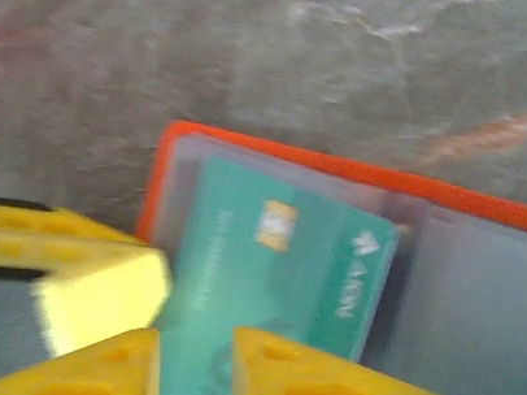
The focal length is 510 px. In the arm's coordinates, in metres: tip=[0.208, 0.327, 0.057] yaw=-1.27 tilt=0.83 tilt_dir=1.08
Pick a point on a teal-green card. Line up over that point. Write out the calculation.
Teal-green card: pixel (284, 259)
Going straight down, the gripper lands at: (275, 323)
Error right in the picture ≈ 0.002 m
Error up in the picture ≈ 0.014 m
Picture right, in the arm's axes = (cos(yaw), sin(yaw)) = (cos(-1.27), sin(-1.27)) = (0.296, -0.955)
Picture up, in the arm's axes = (-sin(yaw), cos(yaw)) = (0.955, 0.296)
Move = error right × picture right + error up × picture up = 0.002 × (0.296, -0.955) + 0.014 × (0.955, 0.296) = (0.014, 0.002) m
Goal = tip + move = (0.208, 0.327) + (0.014, 0.002) = (0.222, 0.329) m
Length of the move = √(0.014² + 0.002²) = 0.014 m
Lined up already (within 0.02 m)? 0.014 < 0.02, so yes
